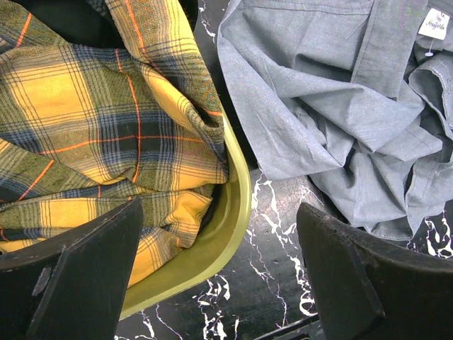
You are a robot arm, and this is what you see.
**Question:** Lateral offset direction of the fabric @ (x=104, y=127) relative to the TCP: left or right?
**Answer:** Left

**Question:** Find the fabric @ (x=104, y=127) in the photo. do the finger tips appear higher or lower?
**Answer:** Lower

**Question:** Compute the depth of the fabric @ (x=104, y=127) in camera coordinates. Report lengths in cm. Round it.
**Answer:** Approximately 26 cm

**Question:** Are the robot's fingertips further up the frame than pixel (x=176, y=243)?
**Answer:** Yes

